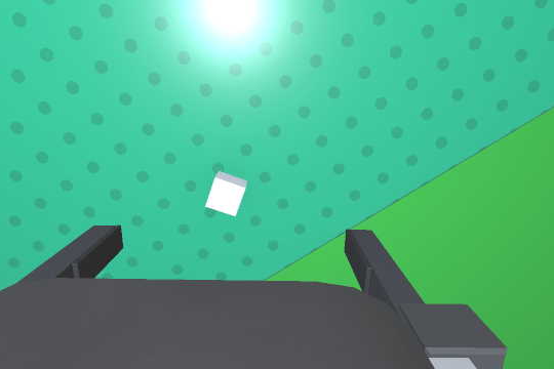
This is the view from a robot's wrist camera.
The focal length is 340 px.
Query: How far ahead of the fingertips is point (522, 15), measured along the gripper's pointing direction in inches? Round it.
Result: 5 inches
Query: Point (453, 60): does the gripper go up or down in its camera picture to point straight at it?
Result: Up
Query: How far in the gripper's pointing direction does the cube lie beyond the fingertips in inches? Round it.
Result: 3 inches
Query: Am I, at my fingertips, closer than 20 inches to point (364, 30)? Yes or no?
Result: Yes
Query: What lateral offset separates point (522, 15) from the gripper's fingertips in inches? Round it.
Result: 8 inches to the right
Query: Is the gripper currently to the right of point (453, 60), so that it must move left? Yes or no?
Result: No
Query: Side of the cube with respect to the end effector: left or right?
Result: Left
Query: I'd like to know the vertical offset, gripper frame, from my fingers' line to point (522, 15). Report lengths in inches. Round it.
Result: 4 inches up
